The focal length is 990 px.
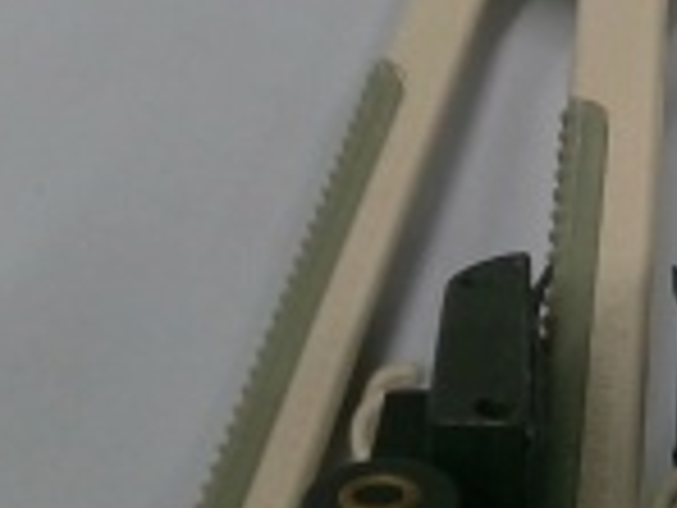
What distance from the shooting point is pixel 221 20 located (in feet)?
0.520

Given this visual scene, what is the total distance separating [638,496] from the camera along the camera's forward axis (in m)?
0.090

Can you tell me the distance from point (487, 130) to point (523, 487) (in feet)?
0.241

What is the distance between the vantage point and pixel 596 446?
9.2 centimetres

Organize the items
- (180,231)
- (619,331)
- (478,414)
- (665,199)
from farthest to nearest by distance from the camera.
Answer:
(180,231)
(665,199)
(619,331)
(478,414)

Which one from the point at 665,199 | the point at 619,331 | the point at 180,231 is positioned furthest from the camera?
the point at 180,231

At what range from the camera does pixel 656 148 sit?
0.106 m

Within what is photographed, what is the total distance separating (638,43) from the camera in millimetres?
113

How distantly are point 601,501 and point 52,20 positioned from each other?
119mm

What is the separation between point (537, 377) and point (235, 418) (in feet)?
0.186

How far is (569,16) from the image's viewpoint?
13.4 centimetres

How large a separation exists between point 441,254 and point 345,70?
3.4cm

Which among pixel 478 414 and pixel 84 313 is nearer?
pixel 478 414

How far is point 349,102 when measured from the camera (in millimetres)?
147

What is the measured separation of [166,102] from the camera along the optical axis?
156 millimetres

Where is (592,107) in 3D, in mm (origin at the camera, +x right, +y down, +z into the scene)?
(29, -17, 110)

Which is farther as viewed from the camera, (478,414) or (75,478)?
(75,478)

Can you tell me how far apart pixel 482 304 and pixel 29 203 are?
0.287ft

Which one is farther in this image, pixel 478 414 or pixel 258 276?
pixel 258 276

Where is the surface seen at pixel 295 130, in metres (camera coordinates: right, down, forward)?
(-0.006, -0.018, 0.148)

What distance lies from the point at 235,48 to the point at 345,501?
10.0 centimetres

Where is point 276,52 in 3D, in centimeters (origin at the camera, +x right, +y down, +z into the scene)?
(-0.8, -3.0, 15.4)

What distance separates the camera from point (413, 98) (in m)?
0.141
